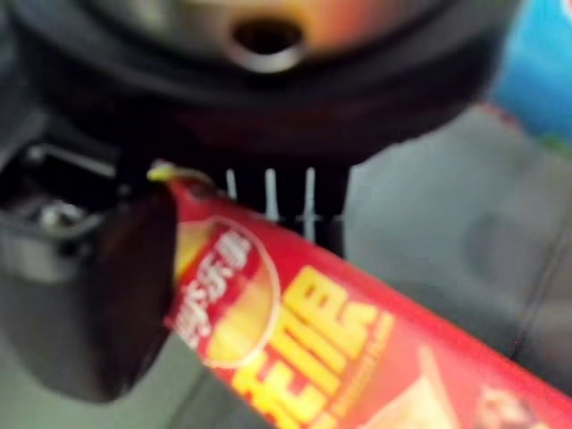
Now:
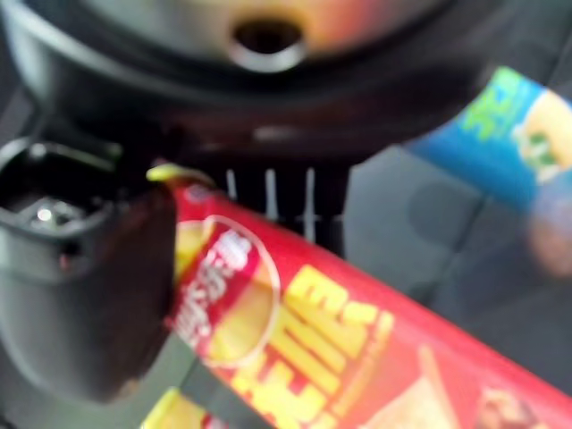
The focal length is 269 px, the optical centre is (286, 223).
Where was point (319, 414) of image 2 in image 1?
moved
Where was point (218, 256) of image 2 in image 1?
moved
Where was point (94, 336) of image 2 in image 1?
on the gripper
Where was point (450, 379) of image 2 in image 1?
moved
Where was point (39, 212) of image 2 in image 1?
moved
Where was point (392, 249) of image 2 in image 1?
[432, 286]
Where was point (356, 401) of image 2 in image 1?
moved
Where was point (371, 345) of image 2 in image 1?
moved
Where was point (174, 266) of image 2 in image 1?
on the gripper
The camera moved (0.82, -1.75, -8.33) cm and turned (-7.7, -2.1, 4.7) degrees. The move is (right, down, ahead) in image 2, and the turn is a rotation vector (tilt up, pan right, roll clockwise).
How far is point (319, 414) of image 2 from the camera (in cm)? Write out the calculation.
Match in image 1: it moved, so can't triangulate
Depth by eye ≈ 6.7 cm
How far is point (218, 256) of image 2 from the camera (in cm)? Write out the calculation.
Match in image 1: it moved, so can't triangulate
Depth by eye ≈ 7.7 cm
